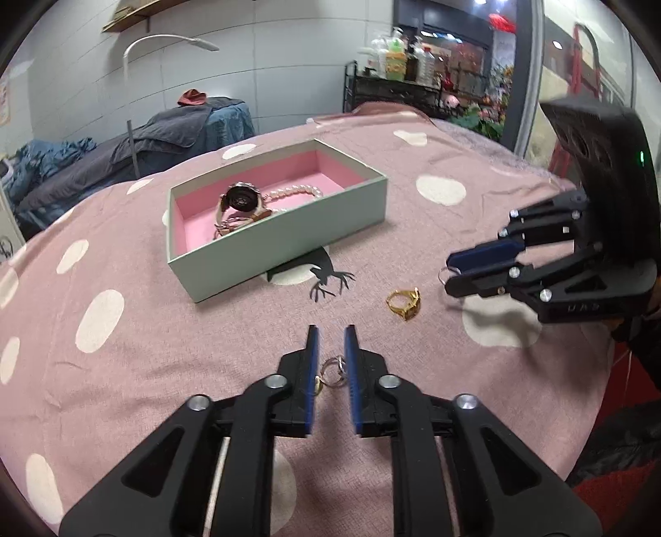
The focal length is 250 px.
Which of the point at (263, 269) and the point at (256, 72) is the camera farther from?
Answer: the point at (256, 72)
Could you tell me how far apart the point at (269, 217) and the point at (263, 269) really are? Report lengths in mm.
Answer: 49 mm
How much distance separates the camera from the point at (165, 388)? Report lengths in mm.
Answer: 127 mm
